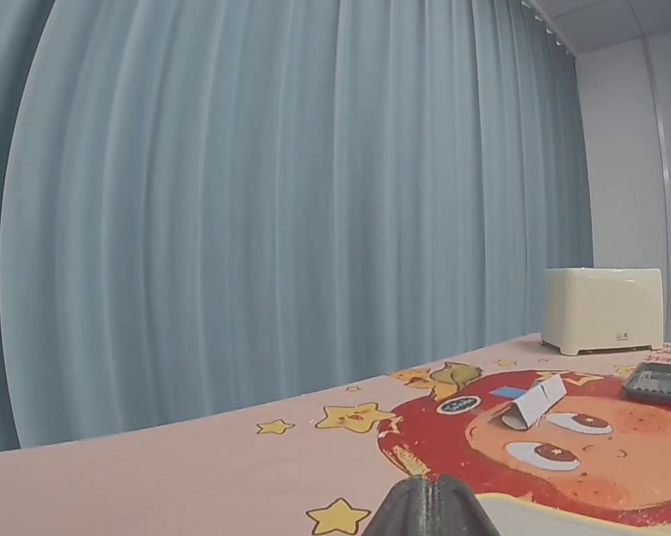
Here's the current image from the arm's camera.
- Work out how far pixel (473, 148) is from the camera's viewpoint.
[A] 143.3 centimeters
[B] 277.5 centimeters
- A
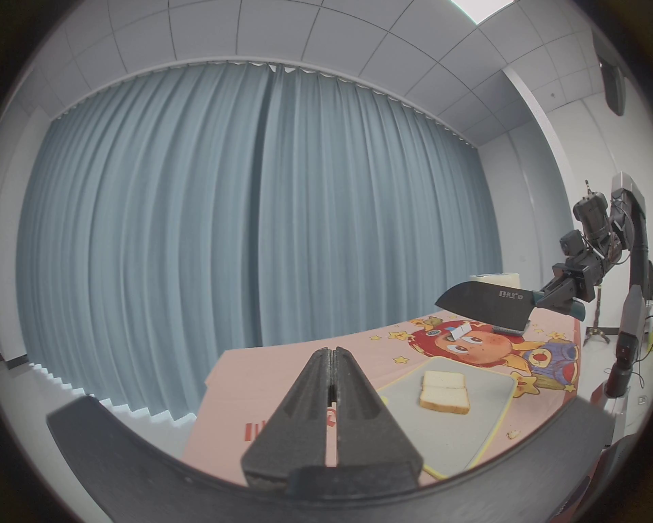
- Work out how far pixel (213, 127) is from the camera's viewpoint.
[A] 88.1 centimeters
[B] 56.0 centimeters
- A
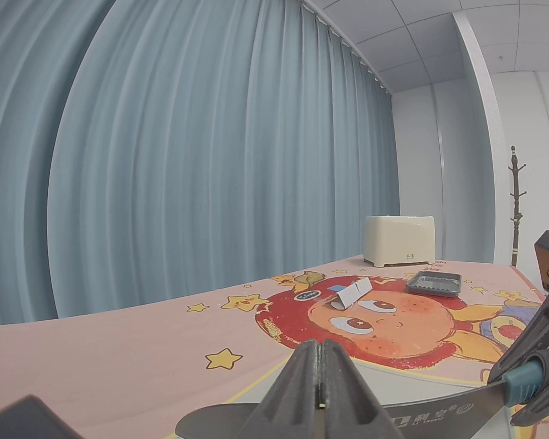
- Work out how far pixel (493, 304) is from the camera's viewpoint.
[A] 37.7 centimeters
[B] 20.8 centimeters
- B
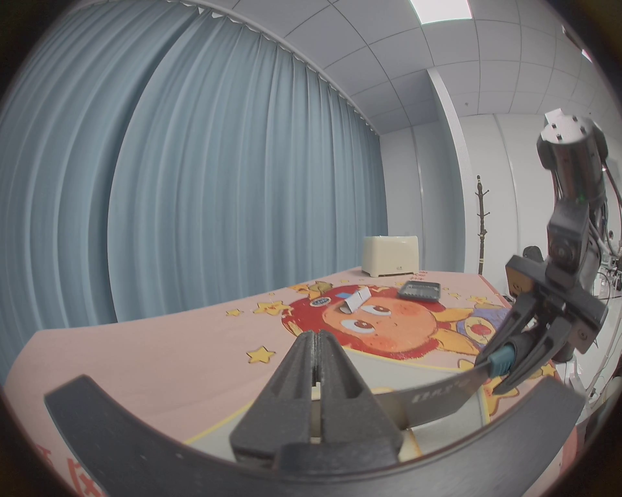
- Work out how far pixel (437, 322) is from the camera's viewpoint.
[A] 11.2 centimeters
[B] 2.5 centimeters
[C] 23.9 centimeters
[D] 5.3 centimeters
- C
